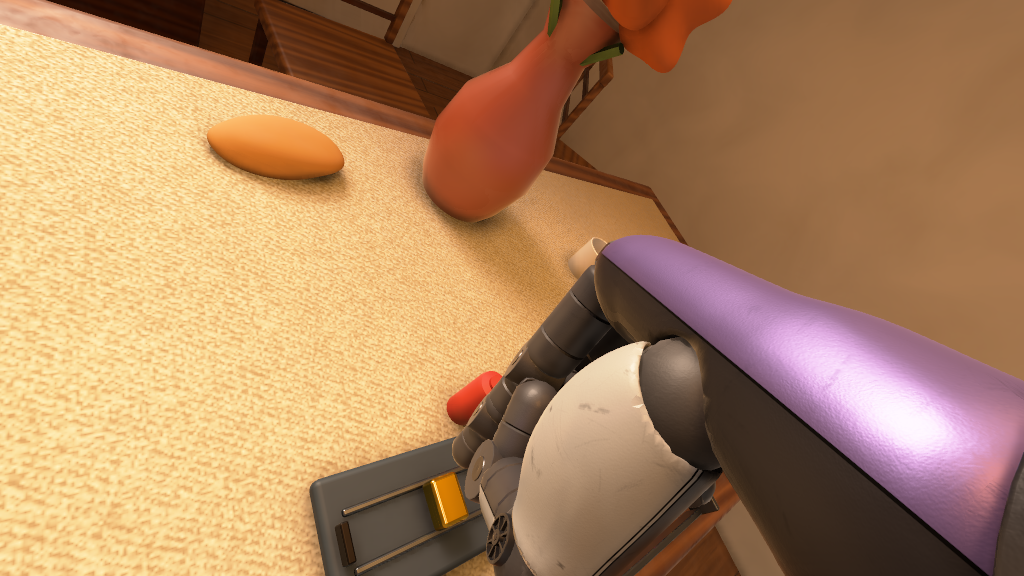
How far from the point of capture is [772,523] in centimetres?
8.7

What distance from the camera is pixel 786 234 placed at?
5.714 feet

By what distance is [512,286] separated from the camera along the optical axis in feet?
2.638

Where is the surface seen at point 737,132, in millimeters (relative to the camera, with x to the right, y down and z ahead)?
(987, -681, 1871)

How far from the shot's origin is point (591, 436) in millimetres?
125

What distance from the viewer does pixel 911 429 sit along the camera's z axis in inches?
2.84

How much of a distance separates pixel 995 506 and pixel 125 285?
593 millimetres

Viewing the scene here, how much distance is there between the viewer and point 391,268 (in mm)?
652

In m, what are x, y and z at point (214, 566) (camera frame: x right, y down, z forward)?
(-0.251, 0.235, 0.360)

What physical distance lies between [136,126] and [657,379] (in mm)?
691

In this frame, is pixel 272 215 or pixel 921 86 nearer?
pixel 272 215

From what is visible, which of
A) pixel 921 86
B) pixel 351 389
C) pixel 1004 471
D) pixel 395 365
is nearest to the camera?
pixel 1004 471

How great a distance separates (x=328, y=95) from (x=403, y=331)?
0.502 meters

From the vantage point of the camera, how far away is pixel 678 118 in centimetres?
206.1

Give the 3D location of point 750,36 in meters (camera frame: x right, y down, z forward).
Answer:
(1.021, -1.076, 1.830)

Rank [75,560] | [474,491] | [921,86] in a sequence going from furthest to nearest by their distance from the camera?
[921,86] > [75,560] > [474,491]

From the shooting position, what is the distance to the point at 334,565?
1.276 ft

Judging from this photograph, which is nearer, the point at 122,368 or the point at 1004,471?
the point at 1004,471

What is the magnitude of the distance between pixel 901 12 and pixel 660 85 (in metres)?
0.889

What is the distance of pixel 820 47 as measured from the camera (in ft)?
5.423

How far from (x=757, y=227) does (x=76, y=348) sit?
205.3cm

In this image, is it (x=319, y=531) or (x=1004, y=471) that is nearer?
(x=1004, y=471)

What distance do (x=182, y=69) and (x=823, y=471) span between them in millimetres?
853
